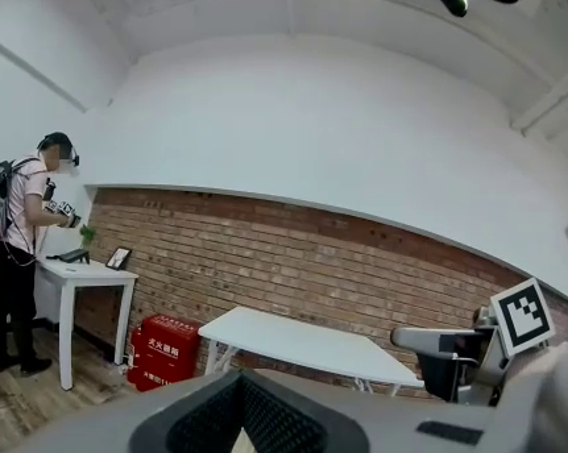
Based on this photo, what's the distance between the surface at (298, 116) and the surface at (75, 368)? No need to be exact. Don't use digits. two hundred thirty-three centimetres
How far is the surface at (278, 306) located from the surface at (302, 249)? No need to be exact. Don't use digits. thirty-seven centimetres
In this picture, how far from the camera is the surface at (239, 182)? No need to be exact. Don't use digits. one hundred nineteen centimetres
Report the depth value at the surface at (75, 368). No need to be exact. Don't use digits. sixty-five centimetres
What is the depth value of the surface at (307, 270)? No need to be exact. Don't use digits. one hundred nineteen centimetres
